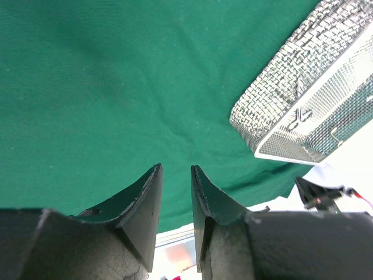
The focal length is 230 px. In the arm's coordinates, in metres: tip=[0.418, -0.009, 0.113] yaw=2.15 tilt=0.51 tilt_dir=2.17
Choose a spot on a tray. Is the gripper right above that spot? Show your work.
Tray: at (303, 111)
Going straight down, the gripper lands at: (126, 84)
Gap right in the image ≈ 0.318 m
Gap up in the image ≈ -0.173 m
Image right, in the arm's axes = (cos(yaw), sin(yaw)) = (cos(2.15), sin(2.15)) = (-0.547, 0.837)
Image up, in the arm's axes = (-sin(yaw), cos(yaw)) = (-0.837, -0.547)
Move = gap right · image right + gap up · image up = 0.318 · (-0.547, 0.837) + (-0.173) · (-0.837, -0.547) = (-0.029, 0.361) m
Goal = tip + move = (0.418, -0.009) + (-0.029, 0.361) = (0.389, 0.352) m
Distance to move = √((-0.029)² + 0.361²) = 0.362 m
Lined up (within 0.02 m)? 0.362 ≥ 0.02, so no
